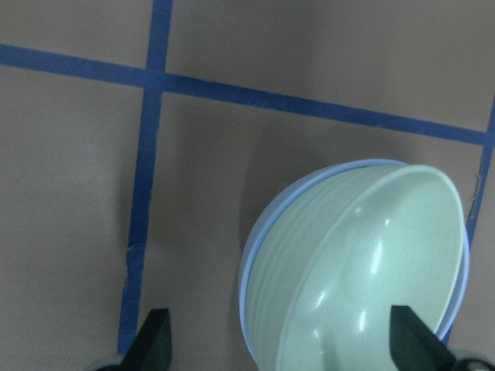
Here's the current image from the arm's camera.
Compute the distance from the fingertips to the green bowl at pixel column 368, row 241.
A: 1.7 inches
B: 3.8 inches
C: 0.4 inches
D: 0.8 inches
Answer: B
